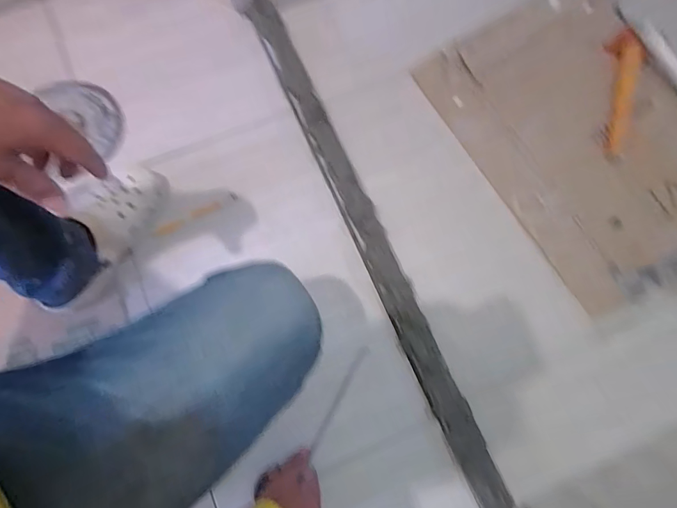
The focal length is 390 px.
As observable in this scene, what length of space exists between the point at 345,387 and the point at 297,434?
105 millimetres

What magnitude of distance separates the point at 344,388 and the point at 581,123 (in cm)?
67.6

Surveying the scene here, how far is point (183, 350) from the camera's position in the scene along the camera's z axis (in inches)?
14.14

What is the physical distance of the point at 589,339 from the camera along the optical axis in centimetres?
67.2

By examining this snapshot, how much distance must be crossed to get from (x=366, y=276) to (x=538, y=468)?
0.431 metres

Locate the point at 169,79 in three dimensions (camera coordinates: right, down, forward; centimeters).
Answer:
(-34.5, -35.6, 79.0)

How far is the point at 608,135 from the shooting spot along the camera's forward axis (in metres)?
0.740

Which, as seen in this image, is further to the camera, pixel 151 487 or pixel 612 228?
pixel 612 228

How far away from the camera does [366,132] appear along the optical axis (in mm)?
722

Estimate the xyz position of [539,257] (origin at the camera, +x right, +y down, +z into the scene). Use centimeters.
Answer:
(35.9, 0.6, 69.3)

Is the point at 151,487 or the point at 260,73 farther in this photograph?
the point at 260,73

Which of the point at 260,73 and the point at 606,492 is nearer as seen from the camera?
the point at 606,492

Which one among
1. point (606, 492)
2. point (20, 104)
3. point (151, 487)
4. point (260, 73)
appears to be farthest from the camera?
point (260, 73)

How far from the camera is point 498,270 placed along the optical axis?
0.690m

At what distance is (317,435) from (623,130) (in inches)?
30.89

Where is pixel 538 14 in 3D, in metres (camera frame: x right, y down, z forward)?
(0.400, -0.479, 0.776)

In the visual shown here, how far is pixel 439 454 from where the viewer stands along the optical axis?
0.603 metres

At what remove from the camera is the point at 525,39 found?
0.782 meters

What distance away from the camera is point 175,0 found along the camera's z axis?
80.0 centimetres

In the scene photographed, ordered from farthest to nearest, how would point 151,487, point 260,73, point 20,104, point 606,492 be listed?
point 260,73
point 606,492
point 151,487
point 20,104

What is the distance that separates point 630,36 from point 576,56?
0.109 m

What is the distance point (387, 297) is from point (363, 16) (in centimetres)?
78.4

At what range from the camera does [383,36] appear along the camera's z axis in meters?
1.071
